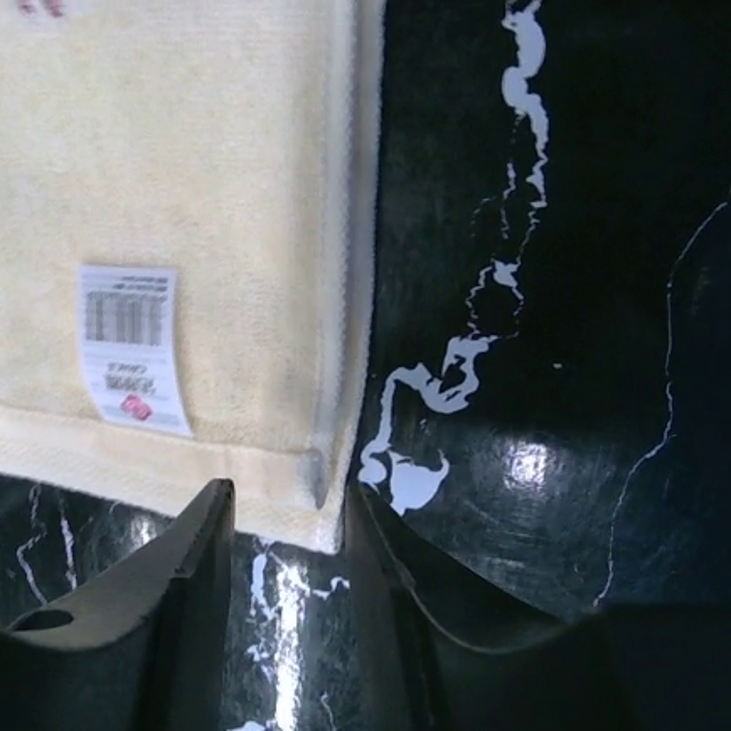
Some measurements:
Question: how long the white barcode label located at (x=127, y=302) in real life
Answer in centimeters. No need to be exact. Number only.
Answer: 4

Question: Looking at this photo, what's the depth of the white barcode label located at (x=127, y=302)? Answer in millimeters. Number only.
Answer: 172

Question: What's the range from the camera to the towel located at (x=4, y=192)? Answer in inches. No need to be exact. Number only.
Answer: 7

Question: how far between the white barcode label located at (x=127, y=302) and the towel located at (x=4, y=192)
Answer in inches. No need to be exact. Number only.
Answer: 2

